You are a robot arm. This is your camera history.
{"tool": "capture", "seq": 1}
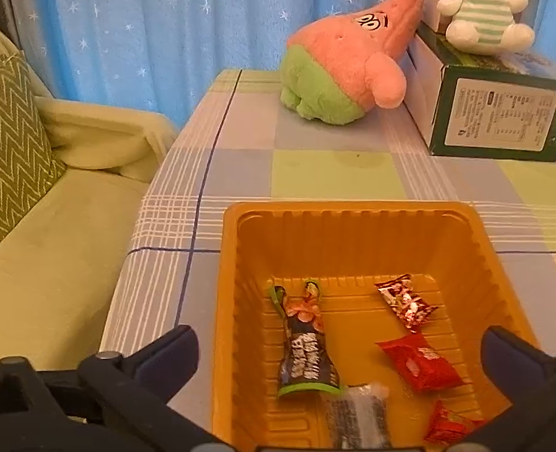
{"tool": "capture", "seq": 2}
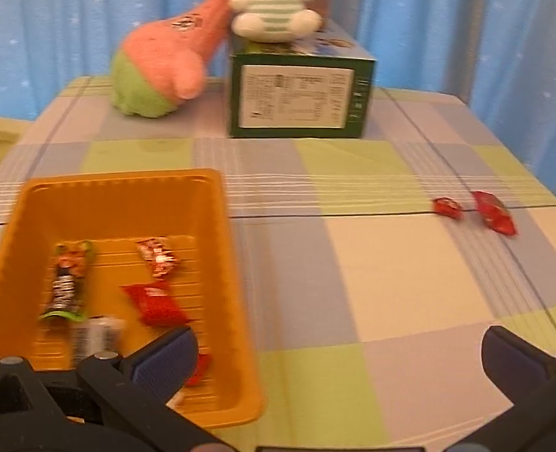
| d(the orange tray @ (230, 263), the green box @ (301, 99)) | 13.2 inches |
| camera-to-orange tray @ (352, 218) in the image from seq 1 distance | 14.2 inches |
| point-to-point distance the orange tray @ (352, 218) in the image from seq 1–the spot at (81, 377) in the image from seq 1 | 11.7 inches |
